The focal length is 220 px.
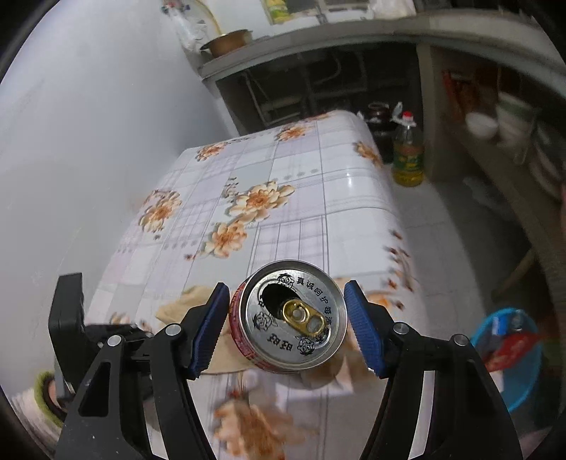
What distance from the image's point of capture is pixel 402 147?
0.785m

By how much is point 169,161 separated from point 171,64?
0.457m

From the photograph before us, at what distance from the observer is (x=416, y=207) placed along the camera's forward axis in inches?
31.82

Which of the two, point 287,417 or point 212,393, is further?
point 212,393

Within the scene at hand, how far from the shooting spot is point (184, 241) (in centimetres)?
34.1

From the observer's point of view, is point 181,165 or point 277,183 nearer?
point 277,183

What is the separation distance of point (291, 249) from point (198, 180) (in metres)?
0.350

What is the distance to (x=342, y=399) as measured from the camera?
135 mm

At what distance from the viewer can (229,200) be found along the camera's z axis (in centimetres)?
37.8

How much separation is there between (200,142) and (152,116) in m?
0.278

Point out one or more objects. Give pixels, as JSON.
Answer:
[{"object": "red drink can", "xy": [288, 317]}]

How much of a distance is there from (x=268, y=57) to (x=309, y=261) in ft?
3.156

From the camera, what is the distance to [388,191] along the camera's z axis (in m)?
0.309

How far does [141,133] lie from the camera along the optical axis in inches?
20.32

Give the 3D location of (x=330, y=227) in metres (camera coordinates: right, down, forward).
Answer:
(0.050, -0.007, 0.263)

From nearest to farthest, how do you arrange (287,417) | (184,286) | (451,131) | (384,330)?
1. (384,330)
2. (287,417)
3. (184,286)
4. (451,131)

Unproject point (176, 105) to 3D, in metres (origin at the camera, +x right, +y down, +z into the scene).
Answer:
(-0.441, -0.495, 0.663)

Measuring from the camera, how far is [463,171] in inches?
29.58
